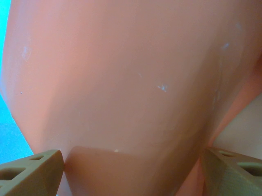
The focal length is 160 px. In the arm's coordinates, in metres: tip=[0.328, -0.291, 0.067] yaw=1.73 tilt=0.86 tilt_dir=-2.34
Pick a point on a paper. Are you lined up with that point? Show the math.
Paper: at (131, 81)
Spot straight below the gripper: (130, 155)
Error right in the picture ≈ 0.006 m
Error up in the picture ≈ 0.042 m
Picture right, in the arm's axes = (cos(yaw), sin(yaw)) = (cos(1.73), sin(1.73)) = (-0.159, 0.987)
Picture up, in the arm's axes = (-sin(yaw), cos(yaw)) = (-0.987, -0.159)
Move = error right × picture right + error up × picture up = 0.006 × (-0.159, 0.987) + 0.042 × (-0.987, -0.159) = (-0.042, -0.001) m
Goal = tip + move = (0.328, -0.291) + (-0.042, -0.001) = (0.286, -0.292) m
Length of the move = √((-0.042)² + (-0.001)²) = 0.042 m
Lined up (within 0.02 m)? 0.042 ≥ 0.02, so no
